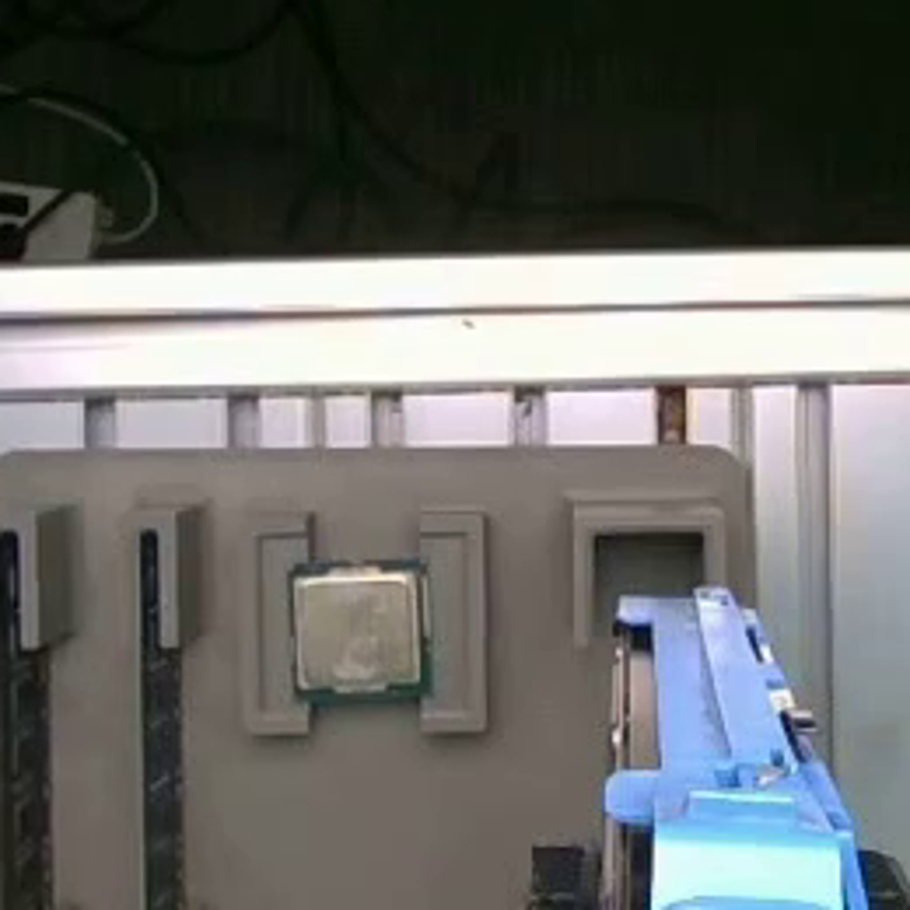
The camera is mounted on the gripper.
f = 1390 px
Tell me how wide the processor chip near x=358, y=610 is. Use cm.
around 3.4cm

